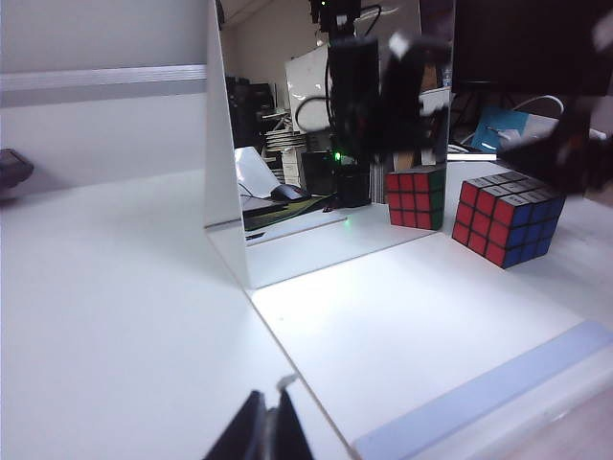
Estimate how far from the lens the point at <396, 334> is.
Depth: 279mm.
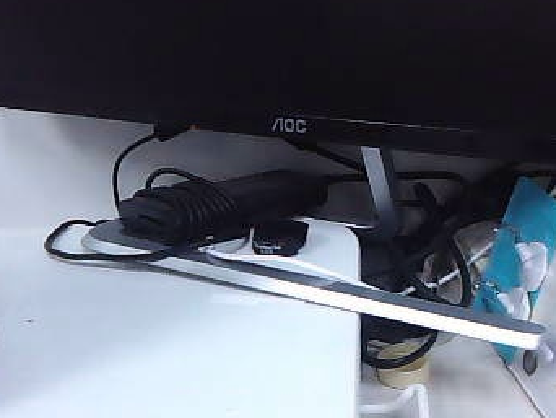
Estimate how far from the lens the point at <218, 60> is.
Depth: 475mm.
